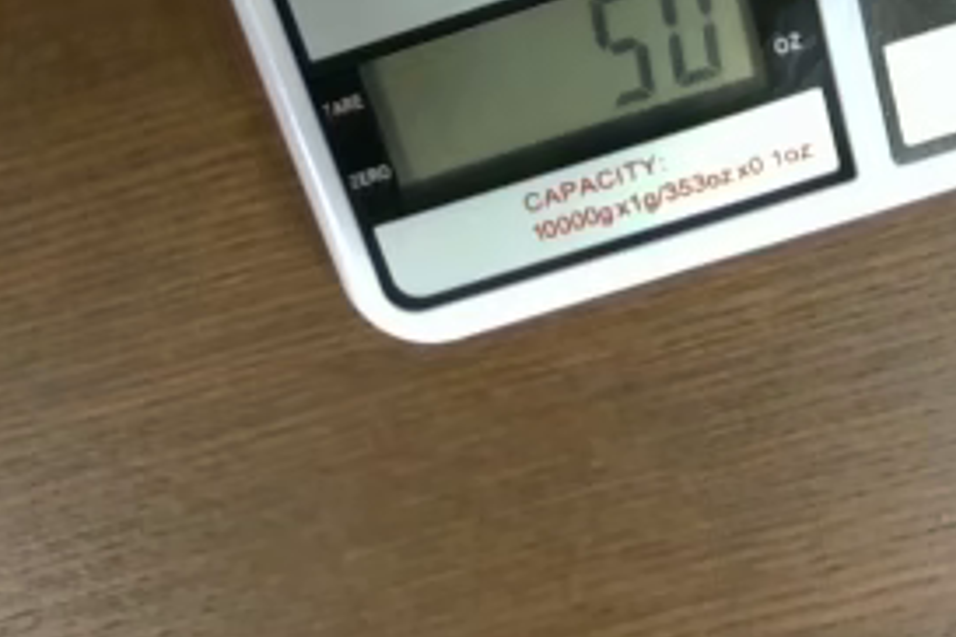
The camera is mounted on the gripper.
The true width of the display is 0.7 inches.
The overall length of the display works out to 2.0 inches.
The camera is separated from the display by 6.0 inches.
